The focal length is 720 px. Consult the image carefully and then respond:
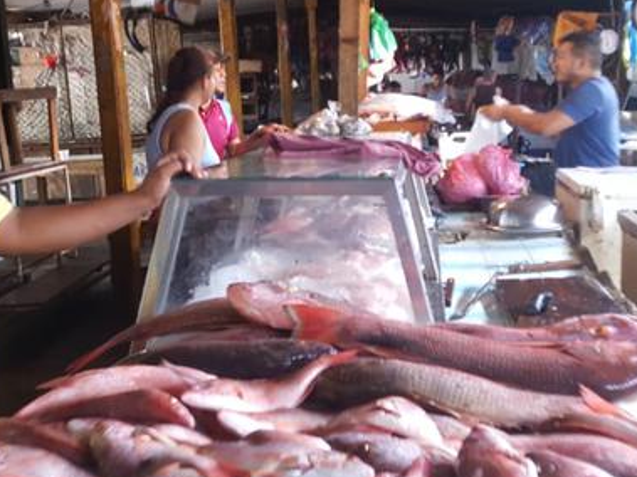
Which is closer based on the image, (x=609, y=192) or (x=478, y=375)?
(x=478, y=375)

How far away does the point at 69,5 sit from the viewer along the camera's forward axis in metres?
13.9

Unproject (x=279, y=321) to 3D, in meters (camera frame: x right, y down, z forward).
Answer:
(-0.10, 0.21, 1.80)

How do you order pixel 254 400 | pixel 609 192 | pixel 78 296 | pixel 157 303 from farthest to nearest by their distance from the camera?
1. pixel 78 296
2. pixel 609 192
3. pixel 157 303
4. pixel 254 400

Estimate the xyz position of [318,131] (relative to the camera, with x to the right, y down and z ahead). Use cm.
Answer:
(0, -70, 467)

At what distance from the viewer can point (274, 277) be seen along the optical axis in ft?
8.04

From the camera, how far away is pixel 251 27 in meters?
19.2

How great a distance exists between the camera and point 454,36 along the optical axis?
22.5m

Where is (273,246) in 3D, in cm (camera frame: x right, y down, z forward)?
(-17, 3, 269)

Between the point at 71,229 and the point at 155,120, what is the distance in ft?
9.29

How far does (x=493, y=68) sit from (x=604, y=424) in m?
19.2

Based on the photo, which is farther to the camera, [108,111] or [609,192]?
[108,111]

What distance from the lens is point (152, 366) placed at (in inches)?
62.7

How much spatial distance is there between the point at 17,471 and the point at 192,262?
139cm

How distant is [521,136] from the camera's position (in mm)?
7585

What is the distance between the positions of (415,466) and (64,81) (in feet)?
44.2

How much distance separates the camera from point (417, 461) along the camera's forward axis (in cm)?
125

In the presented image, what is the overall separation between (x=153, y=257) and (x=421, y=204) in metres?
1.54

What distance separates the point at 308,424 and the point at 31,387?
4383 millimetres

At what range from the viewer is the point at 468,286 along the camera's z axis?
3.45m

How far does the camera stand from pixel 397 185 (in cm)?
243

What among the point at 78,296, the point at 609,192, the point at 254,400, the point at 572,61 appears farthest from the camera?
the point at 78,296

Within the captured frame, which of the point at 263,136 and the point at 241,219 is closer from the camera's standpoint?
the point at 241,219
